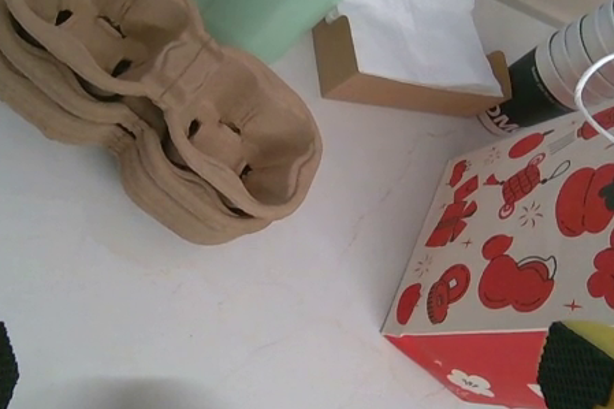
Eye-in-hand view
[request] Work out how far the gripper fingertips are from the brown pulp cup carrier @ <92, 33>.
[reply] ~30.1 centimetres.
